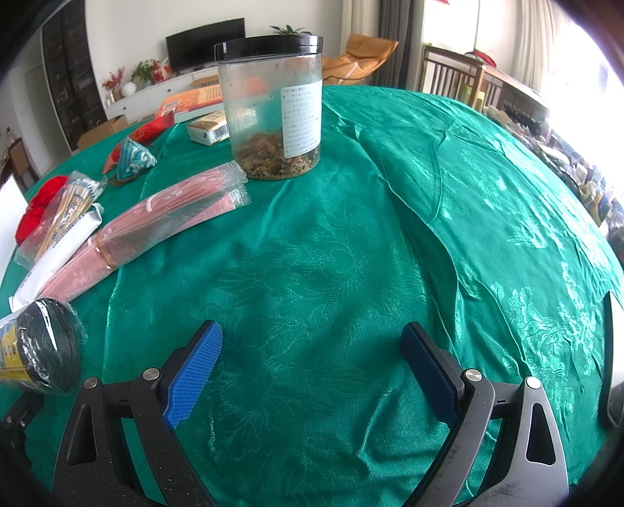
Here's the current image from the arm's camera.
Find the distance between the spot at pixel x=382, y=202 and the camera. 171mm
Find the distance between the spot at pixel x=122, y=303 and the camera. 120mm
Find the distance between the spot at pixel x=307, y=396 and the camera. 95mm
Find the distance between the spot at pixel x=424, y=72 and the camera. 1508mm
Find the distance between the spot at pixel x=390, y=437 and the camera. 81mm
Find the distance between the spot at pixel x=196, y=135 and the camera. 240mm
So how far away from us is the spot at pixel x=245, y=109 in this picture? 144mm
